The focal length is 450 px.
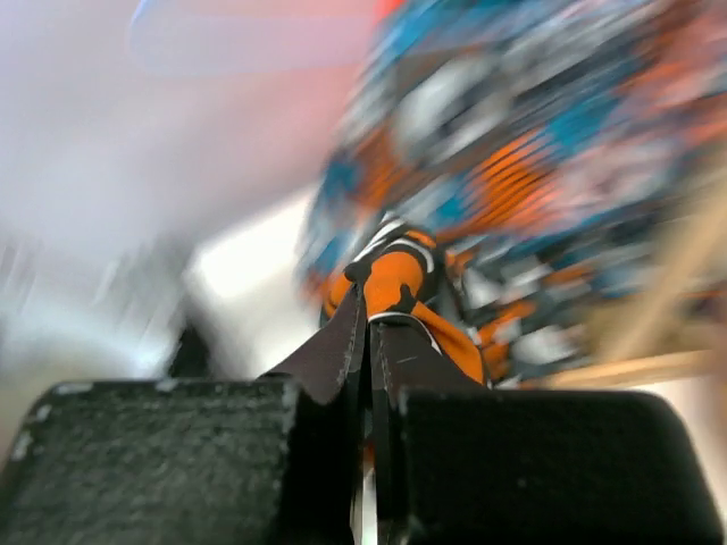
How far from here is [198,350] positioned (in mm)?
502

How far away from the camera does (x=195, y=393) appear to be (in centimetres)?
3.8

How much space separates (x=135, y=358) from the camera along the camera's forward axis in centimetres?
43.9

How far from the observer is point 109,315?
431mm

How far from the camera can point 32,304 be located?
0.377m

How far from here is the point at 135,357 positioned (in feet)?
1.441

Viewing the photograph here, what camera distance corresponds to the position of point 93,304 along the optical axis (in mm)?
423

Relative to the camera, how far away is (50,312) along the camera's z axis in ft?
1.270
